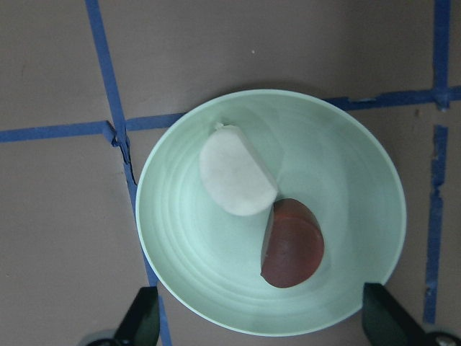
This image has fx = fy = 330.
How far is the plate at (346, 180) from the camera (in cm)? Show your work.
Physical size ≈ 19.6 cm
Edge pixels: (180, 302), (360, 123)
Size in the image = sqrt((360 - 180)^2 + (302 - 123)^2) = 254 px
Distance = focal length * physical size / size in the image = 330 * 19.6 / 254 = 25.5 cm
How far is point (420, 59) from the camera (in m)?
0.226
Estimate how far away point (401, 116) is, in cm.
23.8
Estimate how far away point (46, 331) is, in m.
0.339
